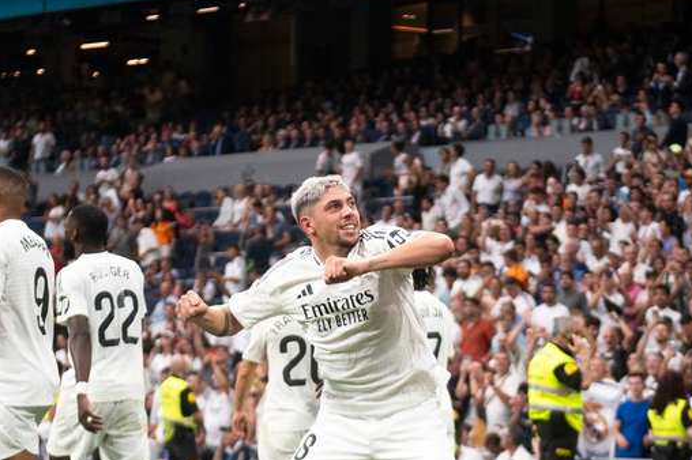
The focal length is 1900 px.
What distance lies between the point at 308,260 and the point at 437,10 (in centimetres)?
3151

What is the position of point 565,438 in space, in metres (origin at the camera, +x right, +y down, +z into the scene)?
(2.19, 2.08, 18.89)

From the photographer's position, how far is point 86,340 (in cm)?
1230

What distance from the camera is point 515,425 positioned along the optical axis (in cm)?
2181

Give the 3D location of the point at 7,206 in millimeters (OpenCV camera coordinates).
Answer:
(-1814, -127, 10208)

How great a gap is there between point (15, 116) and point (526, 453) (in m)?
25.2

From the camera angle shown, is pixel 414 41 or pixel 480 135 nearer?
pixel 480 135

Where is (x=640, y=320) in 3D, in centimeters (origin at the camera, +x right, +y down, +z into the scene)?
(353, 108, 2275)

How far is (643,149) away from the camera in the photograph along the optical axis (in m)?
27.0

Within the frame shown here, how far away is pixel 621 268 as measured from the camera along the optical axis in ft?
77.7

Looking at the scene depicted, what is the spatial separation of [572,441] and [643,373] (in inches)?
99.3

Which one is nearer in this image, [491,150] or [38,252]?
[38,252]

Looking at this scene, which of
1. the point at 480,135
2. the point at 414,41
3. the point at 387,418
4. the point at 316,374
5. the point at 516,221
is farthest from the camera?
the point at 414,41

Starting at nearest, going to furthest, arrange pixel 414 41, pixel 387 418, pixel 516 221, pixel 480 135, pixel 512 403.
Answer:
1. pixel 387 418
2. pixel 512 403
3. pixel 516 221
4. pixel 480 135
5. pixel 414 41

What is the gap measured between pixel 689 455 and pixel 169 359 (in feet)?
29.5

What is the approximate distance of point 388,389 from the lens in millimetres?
8817

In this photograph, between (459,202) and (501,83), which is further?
(501,83)

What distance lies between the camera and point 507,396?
22.3m

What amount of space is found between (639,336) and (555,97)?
10.3m

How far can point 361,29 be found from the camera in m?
41.1

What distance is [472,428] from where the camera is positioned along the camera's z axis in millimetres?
22608

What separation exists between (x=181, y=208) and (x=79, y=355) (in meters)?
21.3

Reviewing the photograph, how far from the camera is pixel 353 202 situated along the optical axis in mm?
8961
